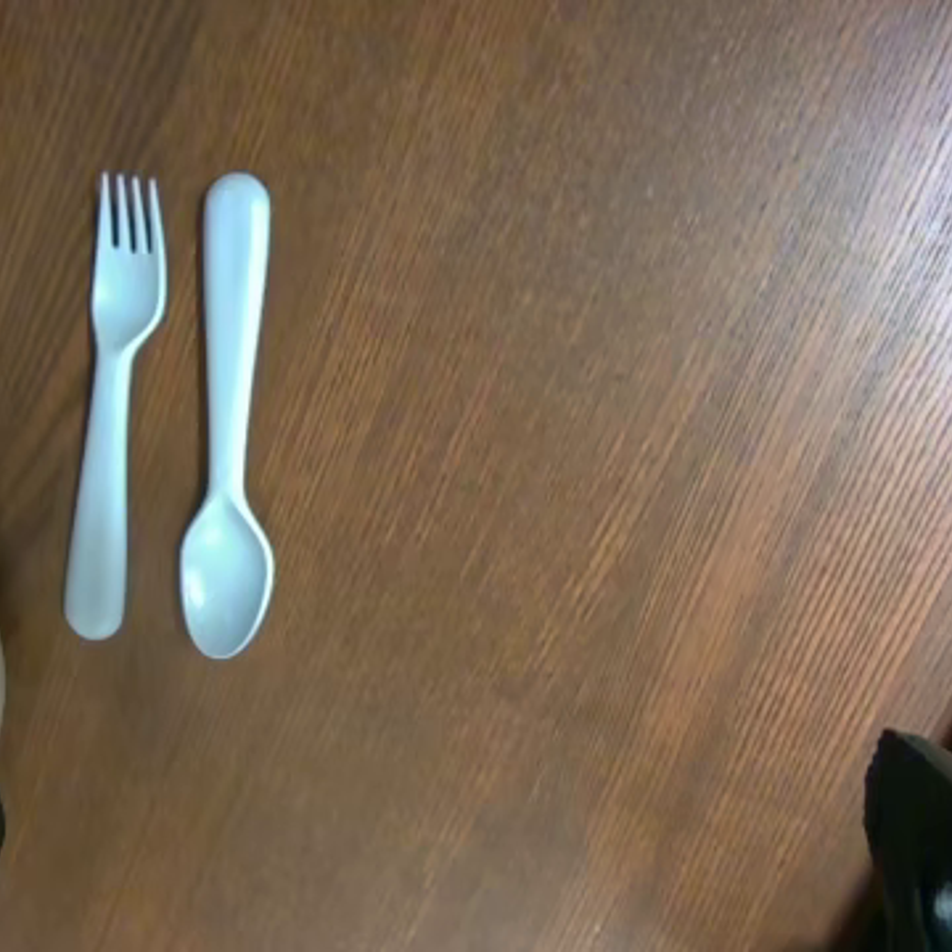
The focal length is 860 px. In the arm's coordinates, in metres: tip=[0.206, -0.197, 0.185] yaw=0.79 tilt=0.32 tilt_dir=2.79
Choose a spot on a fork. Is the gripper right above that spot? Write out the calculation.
Fork: pixel (128, 302)
Spot straight below the gripper: (492, 495)
Gap right in the picture: about -0.123 m
Gap up in the picture: about 0.064 m
Picture right, in the arm's axes = (cos(yaw), sin(yaw)) = (cos(0.79), sin(0.79)) = (0.704, 0.710)
Picture up, in the arm's axes = (-sin(yaw), cos(yaw)) = (-0.710, 0.704)
Move = gap right * picture right + gap up * picture up = -0.123 * (0.704, 0.710) + 0.064 * (-0.710, 0.704) = (-0.132, -0.042) m
Goal = tip + move = (0.206, -0.197) + (-0.132, -0.042) = (0.074, -0.239) m
Distance to move = sqrt((-0.132)^2 + (-0.042)^2) = 0.139 m
Lined up (within 0.02 m)? 0.139 >= 0.02, so no
